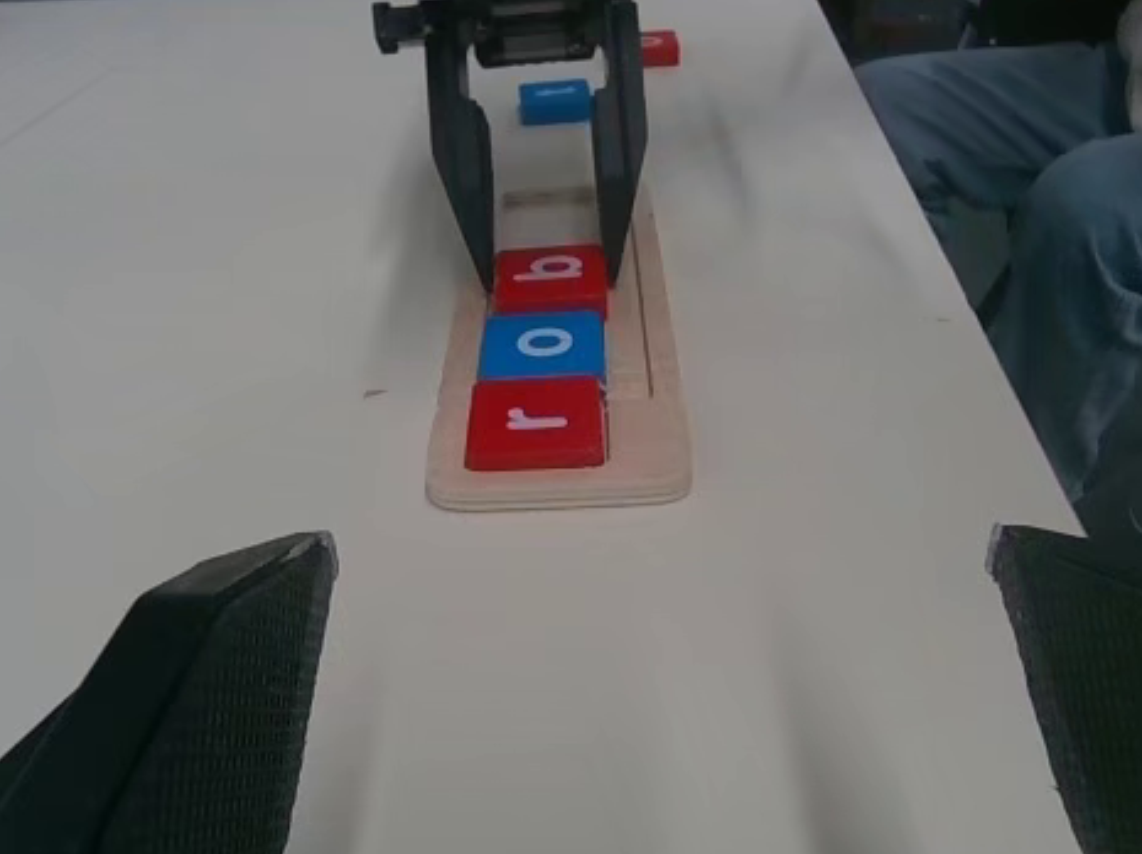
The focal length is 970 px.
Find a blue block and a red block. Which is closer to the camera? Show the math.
Blue block: pixel (526, 344), depth ≈ 25.8 cm
Red block: pixel (526, 420), depth ≈ 23.2 cm
Depths: 23.2 < 25.8
Closer to the camera: red block
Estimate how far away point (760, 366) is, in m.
0.260
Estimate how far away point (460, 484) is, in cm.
22.4
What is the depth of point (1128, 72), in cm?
95.7
